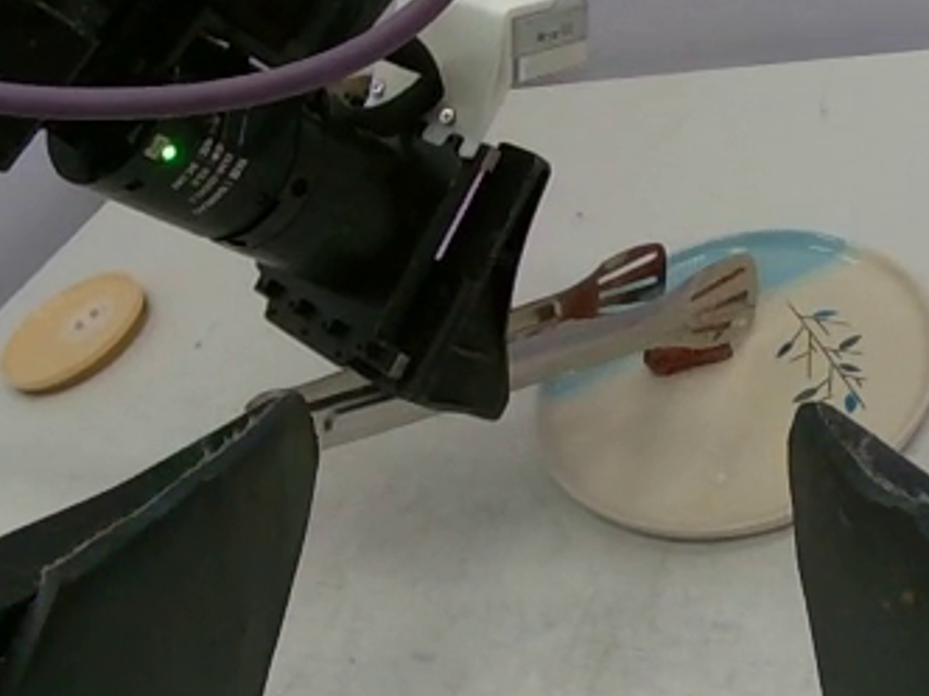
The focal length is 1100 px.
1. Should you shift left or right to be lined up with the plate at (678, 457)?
right
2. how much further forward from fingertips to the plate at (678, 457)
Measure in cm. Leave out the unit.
19.6
